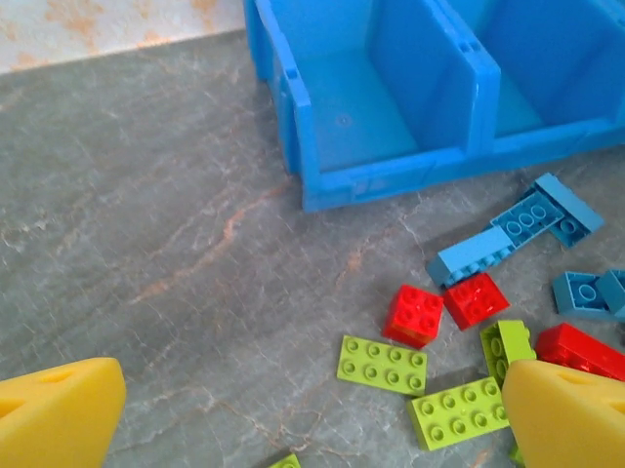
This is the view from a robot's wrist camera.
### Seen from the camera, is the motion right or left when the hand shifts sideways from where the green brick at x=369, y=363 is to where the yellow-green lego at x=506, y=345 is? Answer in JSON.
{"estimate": "right"}

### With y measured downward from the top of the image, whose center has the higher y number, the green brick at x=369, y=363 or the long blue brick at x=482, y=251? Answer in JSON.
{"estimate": "the green brick"}

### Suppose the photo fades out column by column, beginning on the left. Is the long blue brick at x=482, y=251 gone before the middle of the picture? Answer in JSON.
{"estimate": "no"}

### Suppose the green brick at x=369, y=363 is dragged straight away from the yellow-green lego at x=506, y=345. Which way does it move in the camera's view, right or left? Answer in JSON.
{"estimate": "left"}

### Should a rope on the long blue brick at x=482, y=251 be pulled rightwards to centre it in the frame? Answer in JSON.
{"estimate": "no"}

